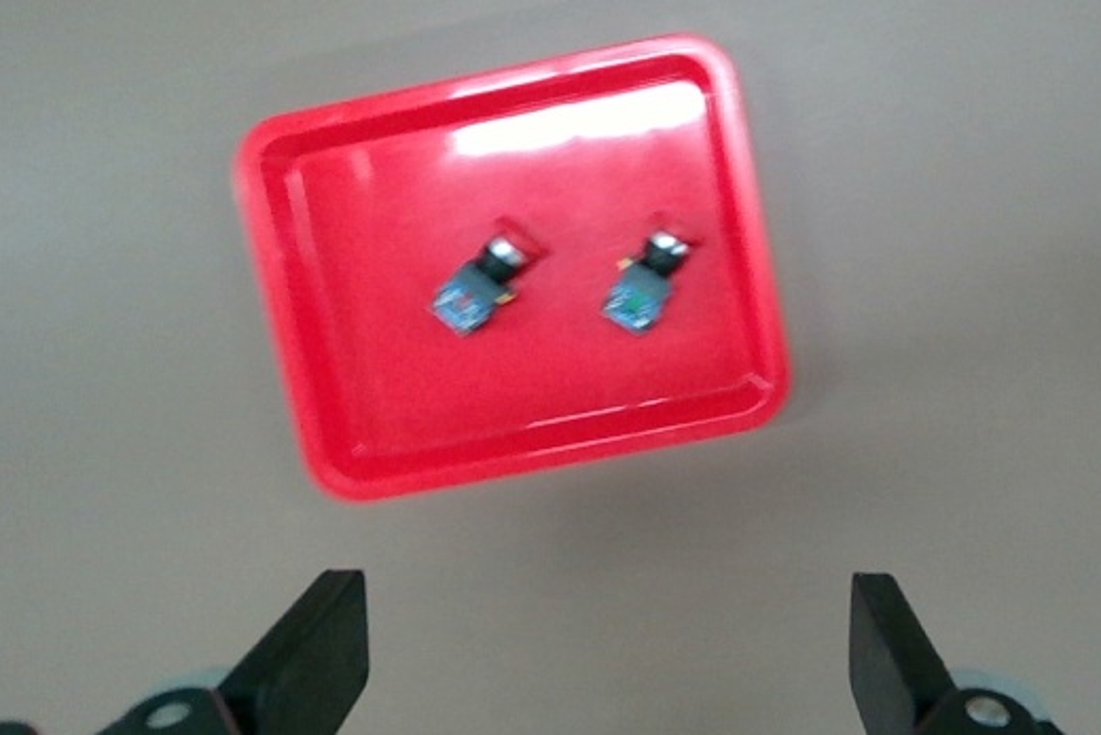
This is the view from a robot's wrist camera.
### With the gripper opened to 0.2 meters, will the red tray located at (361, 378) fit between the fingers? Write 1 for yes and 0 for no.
0

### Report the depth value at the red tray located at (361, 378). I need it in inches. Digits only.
22.8

